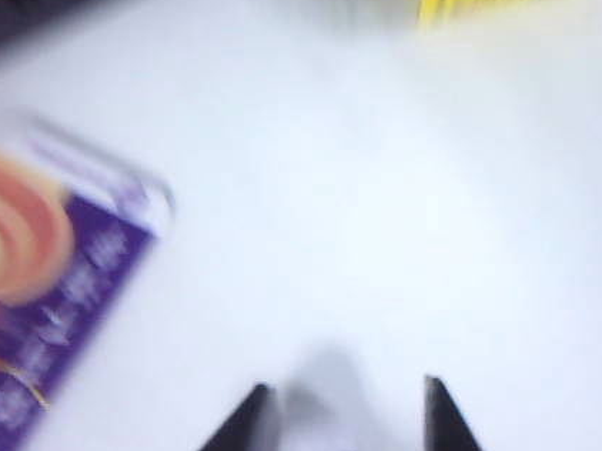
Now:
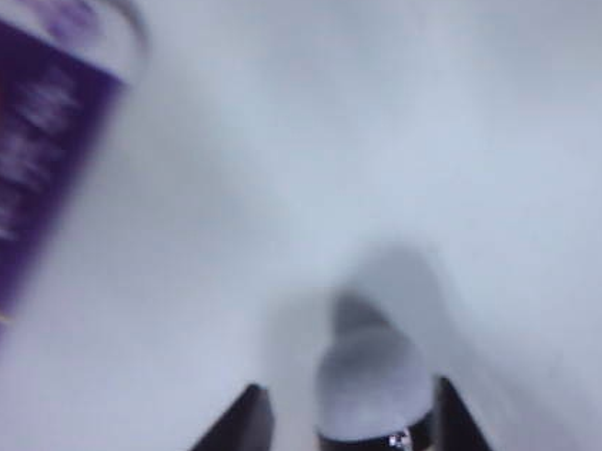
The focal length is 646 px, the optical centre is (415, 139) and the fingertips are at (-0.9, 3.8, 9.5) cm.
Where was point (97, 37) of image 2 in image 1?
[145, 209]
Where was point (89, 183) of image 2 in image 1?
[123, 306]
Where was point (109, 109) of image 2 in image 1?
[145, 254]
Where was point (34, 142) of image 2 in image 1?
[93, 276]
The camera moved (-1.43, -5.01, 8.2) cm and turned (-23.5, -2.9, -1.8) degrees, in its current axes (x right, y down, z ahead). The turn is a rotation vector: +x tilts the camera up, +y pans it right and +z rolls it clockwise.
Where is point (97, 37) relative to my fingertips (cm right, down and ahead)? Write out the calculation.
Same point in image 1: (145, 209)
Lens distortion: small
Corrected for the turn = (145, 209) rotated by (23.5, 2.9, 1.8) degrees = (174, -70)
Disparity in y = -70 - 37 = -107 px
Pixels from centre = -70 - 139 = -209 px
Depth = (focal length * move down - pixels from centre * move ahead) / disparity = (646 * (-5.01) - (-209) * 8.2) / (-107) = (-3236.46 - (-1713.8)) / (-107) = -1522.66 / (-107) = 14.2 cm
Right of the camera = (x - centre x) * depth / focal length = (97 - 415) * 14.2 / 646 = -7.0 cm
Down from the camera = (y - centre y) * depth / focal length = (37 - 139) * 14.2 / 646 = -2.2 cm
Offset = (right, down, depth) - fingertips = (-7.0, -2.2, 14.2) - (-0.9, 3.8, 9.5) = (-6.1, -6.0, 4.7) cm
Would the fingertips close on that exact spot? no
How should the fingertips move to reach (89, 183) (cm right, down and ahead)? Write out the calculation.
Same point in image 1: (123, 306)
Lens distortion: small
Corrected for the turn = (123, 306) rotated by (23.5, 2.9, 1.8) degrees = (166, 28)
Disparity in y = 28 - 183 = -155 px
Pixels from centre = 28 - 139 = -111 px
Depth = (focal length * move down - pixels from centre * move ahead) / disparity = (646 * (-5.01) - (-111) * 8.2) / (-155) = (-3236.46 - (-910.2)) / (-155) = -2326.26 / (-155) = 15.0 cm
Right of the camera = (x - centre x) * depth / focal length = (89 - 415) * 15.0 / 646 = -7.6 cm
Down from the camera = (y - centre y) * depth / focal length = (183 - 139) * 15.0 / 646 = 1.0 cm
Offset = (right, down, depth) - fingertips = (-7.6, 1.0, 15.0) - (-0.9, 3.8, 9.5) = (-6.7, -2.8, 5.5) cm
Would the fingertips close on that exact spot? no
